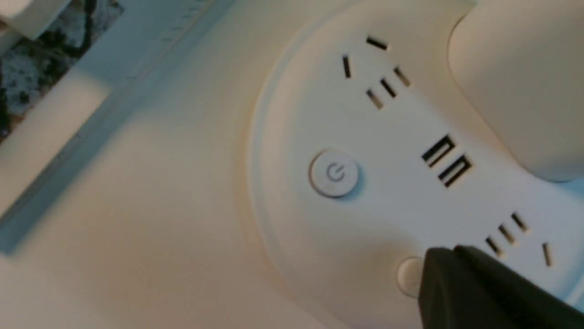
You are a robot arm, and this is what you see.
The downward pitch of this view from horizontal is 79°.
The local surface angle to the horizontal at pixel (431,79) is 4°.
